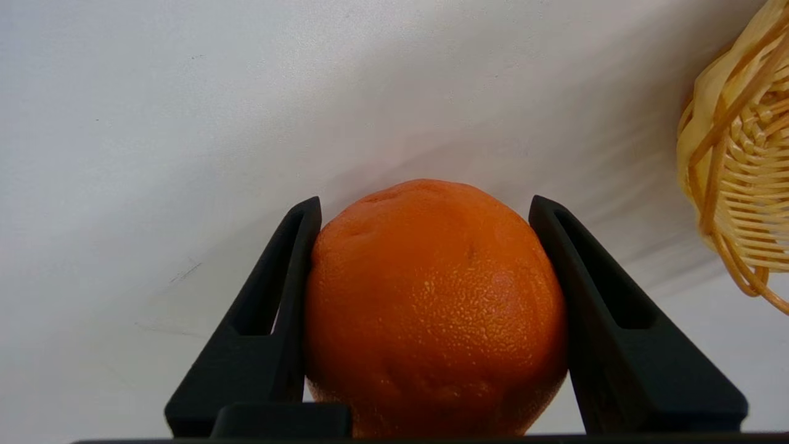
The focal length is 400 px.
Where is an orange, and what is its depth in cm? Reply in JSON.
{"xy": [435, 309], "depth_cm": 7.9}
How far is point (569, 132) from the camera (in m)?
0.153
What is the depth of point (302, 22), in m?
0.136
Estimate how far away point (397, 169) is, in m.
0.157
